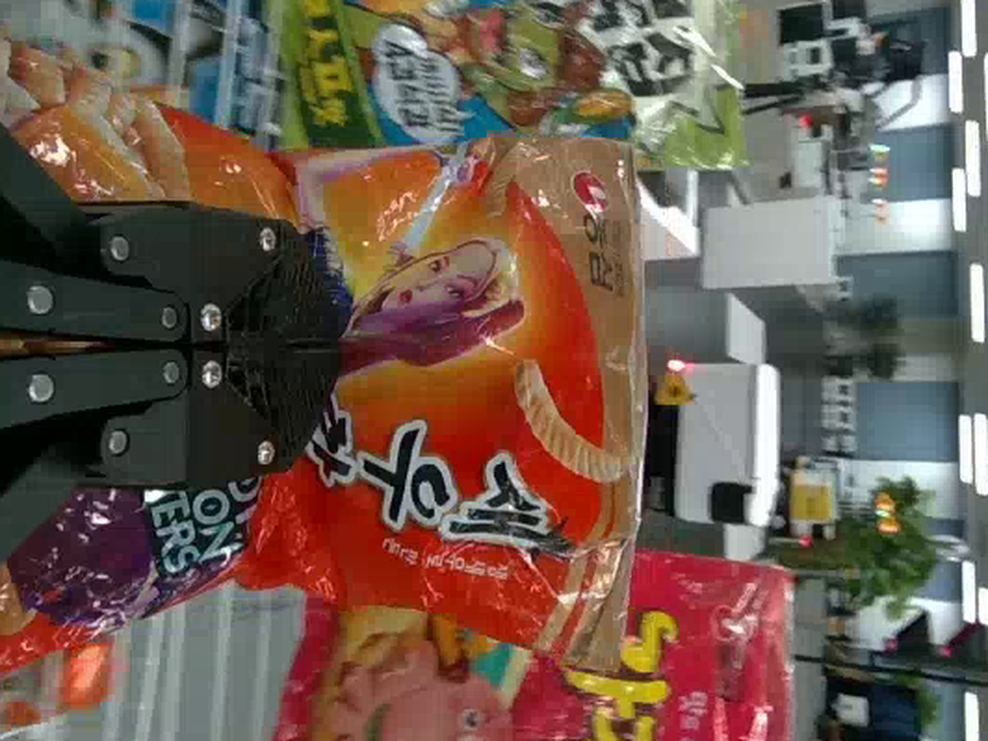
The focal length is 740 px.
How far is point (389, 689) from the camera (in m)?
0.319
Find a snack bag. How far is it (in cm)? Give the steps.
Position in the image: (400, 699)
Opposite edges: (292, 671), (788, 671)
Size in the image = 788 - 292 = 496 px
Actual size ≈ 23.1 cm
Distance from the camera = focal length * actual size / size in the image = 740 * 23.1 / 496 = 34.5 cm
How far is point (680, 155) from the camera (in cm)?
36.0
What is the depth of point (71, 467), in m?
0.109
